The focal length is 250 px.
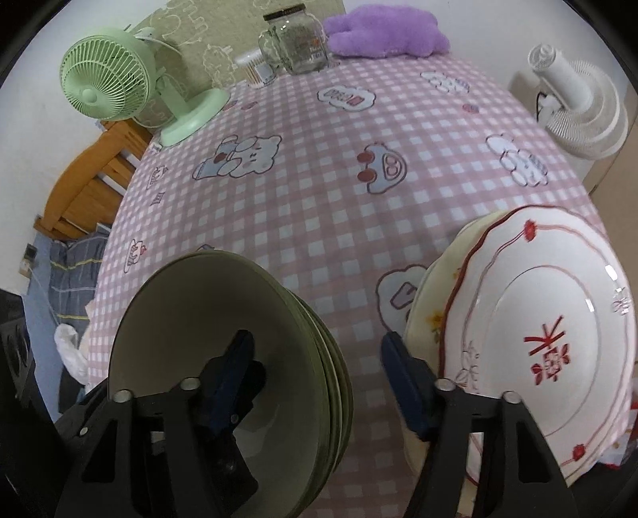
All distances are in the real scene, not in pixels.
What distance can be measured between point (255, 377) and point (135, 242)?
0.306 m

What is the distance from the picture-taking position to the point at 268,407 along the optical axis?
120 millimetres

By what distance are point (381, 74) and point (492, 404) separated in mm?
414

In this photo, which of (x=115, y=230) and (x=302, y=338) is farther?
(x=115, y=230)

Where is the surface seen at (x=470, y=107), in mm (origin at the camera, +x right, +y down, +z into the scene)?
(194, -210, 212)

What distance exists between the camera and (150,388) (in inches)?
4.32

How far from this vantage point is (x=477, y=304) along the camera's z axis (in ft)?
0.344

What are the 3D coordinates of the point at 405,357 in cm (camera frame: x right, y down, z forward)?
(3.6, 3.4, 9.2)

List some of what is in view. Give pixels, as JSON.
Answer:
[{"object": "white plates", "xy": [550, 339]}]

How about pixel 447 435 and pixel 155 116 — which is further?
pixel 155 116

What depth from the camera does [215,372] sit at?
80 mm

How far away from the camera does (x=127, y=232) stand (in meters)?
0.306

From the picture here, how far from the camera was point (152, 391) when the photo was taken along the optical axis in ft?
0.361

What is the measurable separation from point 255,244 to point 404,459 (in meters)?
0.212

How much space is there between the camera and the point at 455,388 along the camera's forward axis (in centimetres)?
7.0

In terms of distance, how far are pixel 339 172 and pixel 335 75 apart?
0.236 m

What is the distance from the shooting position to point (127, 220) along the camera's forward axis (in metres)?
0.319

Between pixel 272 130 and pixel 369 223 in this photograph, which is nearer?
pixel 369 223
